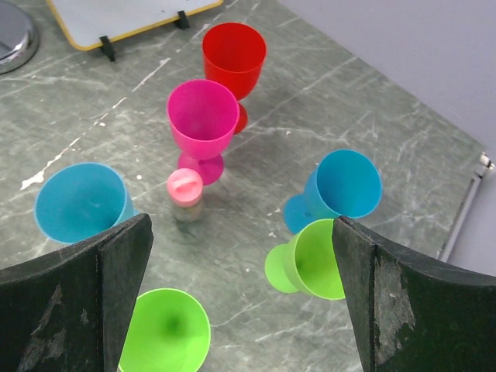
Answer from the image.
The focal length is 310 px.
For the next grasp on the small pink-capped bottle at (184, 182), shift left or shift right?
Should be left.
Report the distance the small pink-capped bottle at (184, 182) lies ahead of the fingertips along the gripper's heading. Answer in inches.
5.6 inches or so.
